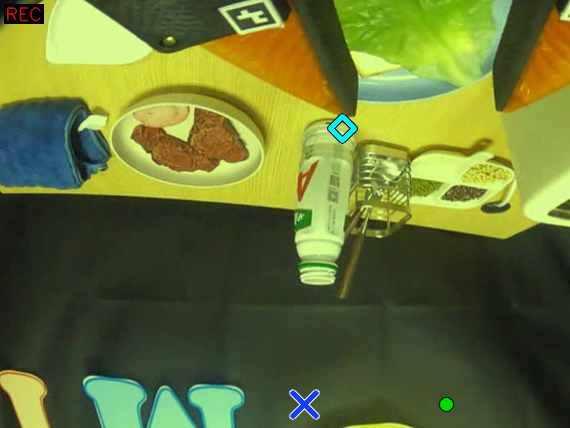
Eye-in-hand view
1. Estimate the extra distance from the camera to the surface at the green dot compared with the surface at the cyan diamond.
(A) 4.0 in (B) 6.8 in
B
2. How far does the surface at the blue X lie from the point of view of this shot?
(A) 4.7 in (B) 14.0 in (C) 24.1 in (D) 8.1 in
C
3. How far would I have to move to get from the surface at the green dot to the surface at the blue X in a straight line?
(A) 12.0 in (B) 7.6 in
A
